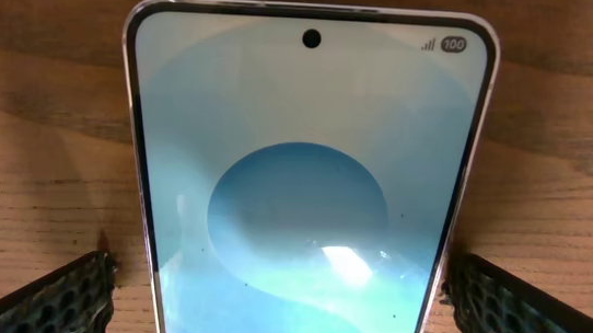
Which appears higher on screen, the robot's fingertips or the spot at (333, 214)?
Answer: the spot at (333, 214)
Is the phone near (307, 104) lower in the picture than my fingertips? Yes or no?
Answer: no
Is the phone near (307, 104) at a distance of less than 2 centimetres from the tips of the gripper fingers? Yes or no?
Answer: no
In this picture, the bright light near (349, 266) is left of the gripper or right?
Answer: right
